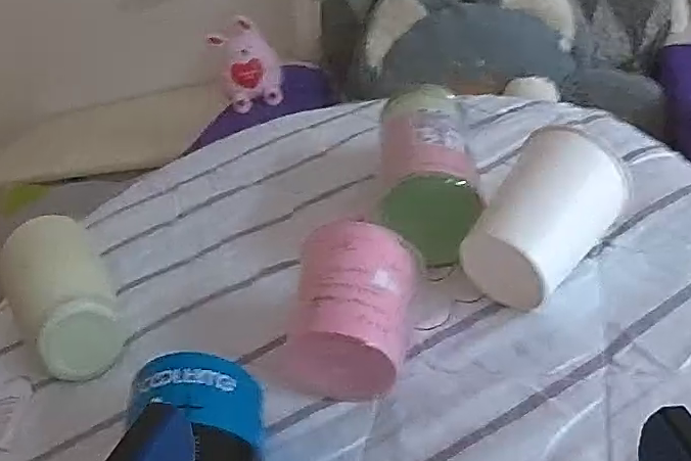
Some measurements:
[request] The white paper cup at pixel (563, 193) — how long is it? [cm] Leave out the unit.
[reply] 10.4
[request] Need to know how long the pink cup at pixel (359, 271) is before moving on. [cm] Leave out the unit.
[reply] 8.9
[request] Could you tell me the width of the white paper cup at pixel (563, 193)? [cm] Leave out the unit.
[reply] 5.8
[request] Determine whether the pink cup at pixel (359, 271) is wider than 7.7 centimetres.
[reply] no
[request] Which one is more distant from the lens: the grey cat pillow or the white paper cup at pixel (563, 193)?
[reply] grey cat pillow
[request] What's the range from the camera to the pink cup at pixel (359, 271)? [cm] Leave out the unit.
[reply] 29.7
